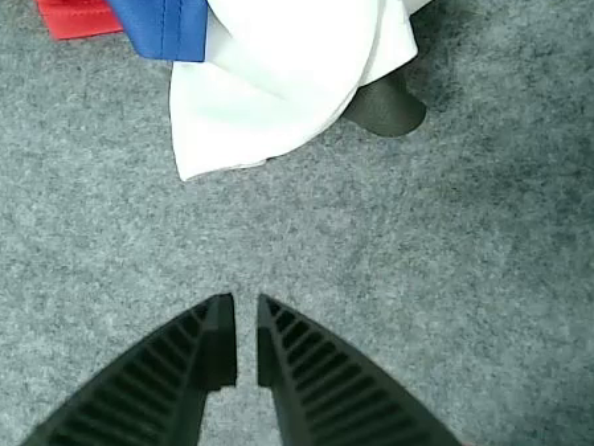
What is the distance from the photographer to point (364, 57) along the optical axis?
171mm

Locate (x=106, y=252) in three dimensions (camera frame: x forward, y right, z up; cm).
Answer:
(26.7, -8.6, -1.3)

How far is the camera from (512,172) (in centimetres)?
23.1

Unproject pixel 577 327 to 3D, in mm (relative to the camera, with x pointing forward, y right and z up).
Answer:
(230, 104, -39)

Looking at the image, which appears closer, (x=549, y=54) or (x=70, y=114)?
(x=549, y=54)

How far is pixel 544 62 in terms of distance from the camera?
22.7cm

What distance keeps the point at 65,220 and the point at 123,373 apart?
0.185 meters

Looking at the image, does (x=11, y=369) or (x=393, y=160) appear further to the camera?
(x=11, y=369)

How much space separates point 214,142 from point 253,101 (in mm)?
25

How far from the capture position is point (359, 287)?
245 mm

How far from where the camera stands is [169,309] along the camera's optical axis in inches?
10.30

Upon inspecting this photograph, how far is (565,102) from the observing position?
0.227 metres

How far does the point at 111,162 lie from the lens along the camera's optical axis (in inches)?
10.39

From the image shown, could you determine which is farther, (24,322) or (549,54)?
(24,322)

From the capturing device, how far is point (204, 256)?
0.257 m

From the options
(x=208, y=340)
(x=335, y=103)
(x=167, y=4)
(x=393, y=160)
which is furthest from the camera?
(x=393, y=160)

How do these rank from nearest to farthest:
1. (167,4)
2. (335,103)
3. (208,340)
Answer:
(208,340)
(335,103)
(167,4)

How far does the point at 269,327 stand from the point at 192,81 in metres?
0.128

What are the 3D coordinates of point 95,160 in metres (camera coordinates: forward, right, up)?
(0.265, -0.091, 0.028)

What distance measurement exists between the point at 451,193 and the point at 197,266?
110 millimetres

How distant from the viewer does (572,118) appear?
0.227 metres

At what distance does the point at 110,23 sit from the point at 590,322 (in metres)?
0.226

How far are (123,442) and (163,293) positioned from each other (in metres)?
0.178
